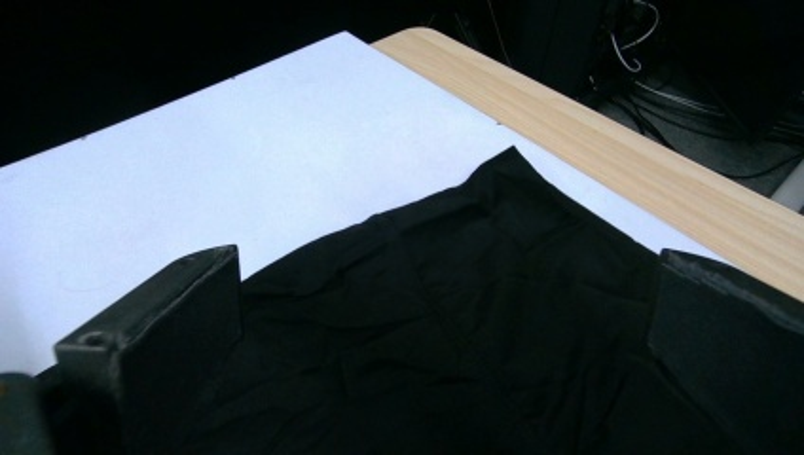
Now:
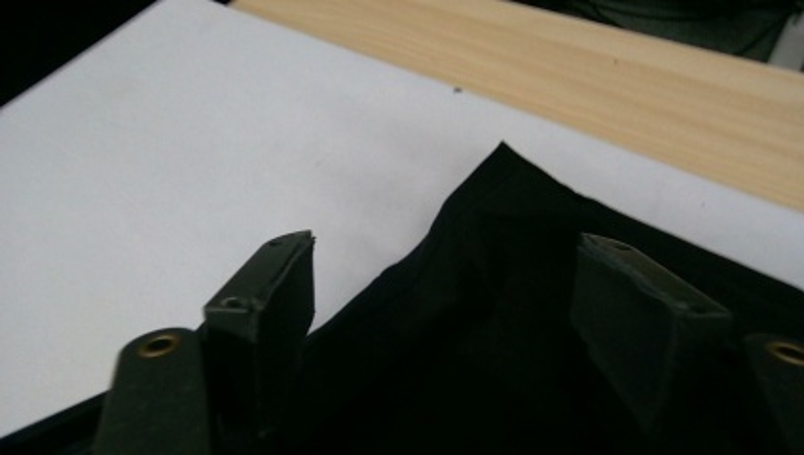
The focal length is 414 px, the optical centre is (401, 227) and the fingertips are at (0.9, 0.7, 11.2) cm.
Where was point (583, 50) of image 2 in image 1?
[578, 121]
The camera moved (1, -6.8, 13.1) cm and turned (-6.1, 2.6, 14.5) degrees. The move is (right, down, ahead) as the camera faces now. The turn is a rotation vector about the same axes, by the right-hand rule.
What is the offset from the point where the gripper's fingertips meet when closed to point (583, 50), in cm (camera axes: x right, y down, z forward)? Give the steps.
In image 1: (578, 121)
Lens distortion: small
With the camera's turn undone = (578, 121) rotated by (6.1, -2.6, -14.5) degrees = (525, 35)
Disparity in x = 525 - 583 = -58 px
Pixels from centre = 525 - 401 = 124 px
Depth = (focal length × move right - pixels from centre × move ahead) / disparity = (414 × 1 - 124 × 13.1) / (-58) = (414 - 1624.4) / (-58) = -1210.4 / (-58) = 20.9 cm
Right of the camera = (x - centre x) × depth / focal length = (583 - 401) × 20.9 / 414 = 9.2 cm
Down from the camera = (y - centre y) × depth / focal length = (50 - 227) × 20.9 / 414 = -8.9 cm
Offset = (right, down, depth) - fingertips = (9.2, -8.9, 20.9) - (0.9, 0.7, 11.2) = (8.3, -9.6, 9.7) cm
Is that point where the fingertips would close? no
